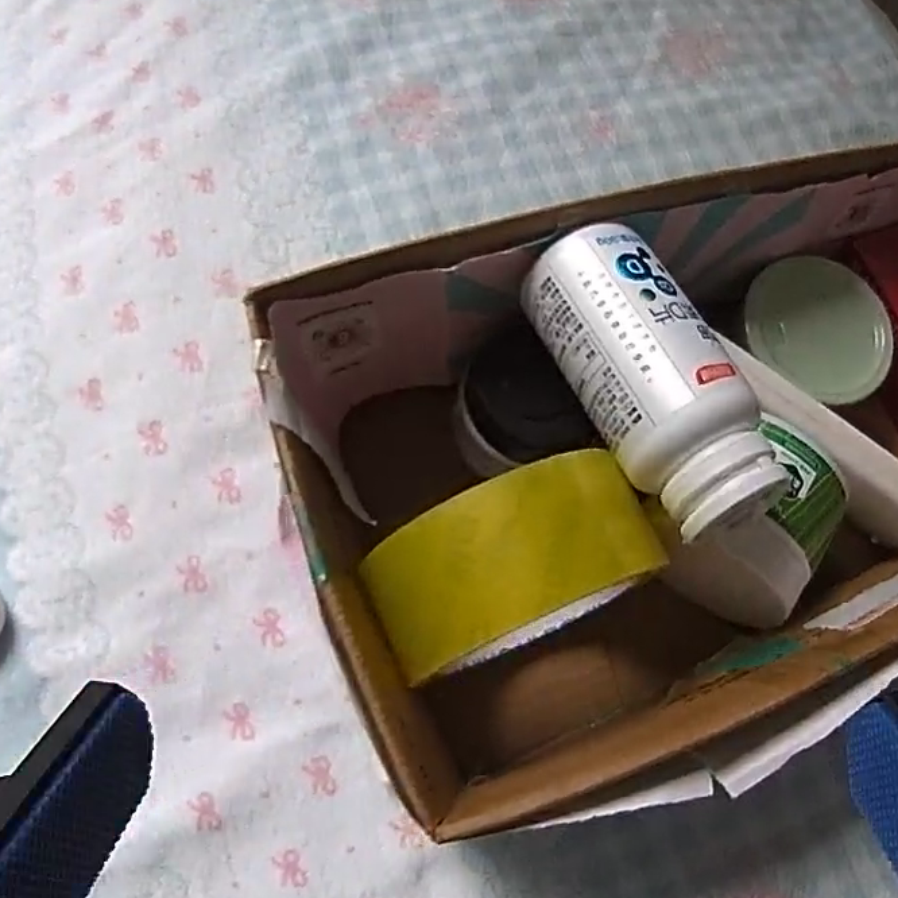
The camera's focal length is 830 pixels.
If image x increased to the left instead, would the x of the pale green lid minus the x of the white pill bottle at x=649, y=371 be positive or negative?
negative

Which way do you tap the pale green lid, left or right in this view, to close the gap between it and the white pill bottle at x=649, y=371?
left

